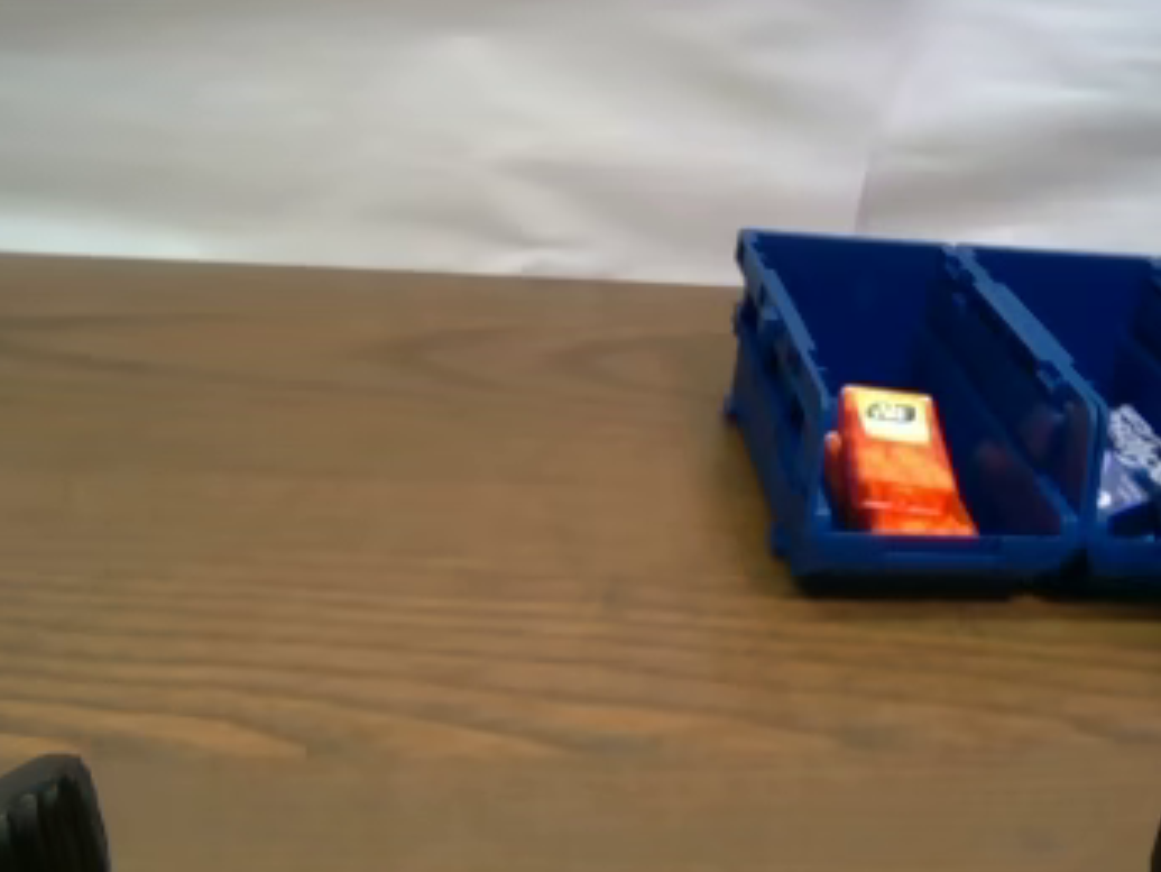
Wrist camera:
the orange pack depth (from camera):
16 in
